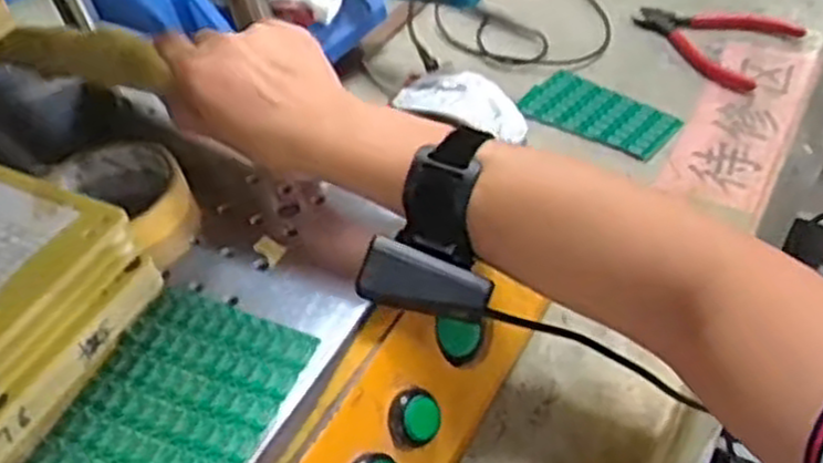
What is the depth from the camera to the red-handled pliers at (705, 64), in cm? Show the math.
Edge pixels: (634, 23), (806, 35)
Physical span across the line of sight: about 15.6 cm
Span in the image = sqrt((806 - 634)^2 + (35 - 23)^2) = 172 px
Focal length: about 840 px
Distance from the camera = focal length * physical span / span in the image = 840 * 15.6 / 172 = 76.2 cm
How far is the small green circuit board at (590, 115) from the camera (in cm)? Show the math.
Edge pixels: (530, 89), (670, 140)
Physical span across the line of sight: about 12.4 cm
Span in the image = sqrt((670 - 530)^2 + (140 - 89)^2) = 149 px
Distance from the camera = focal length * physical span / span in the image = 840 * 12.4 / 149 = 69.9 cm
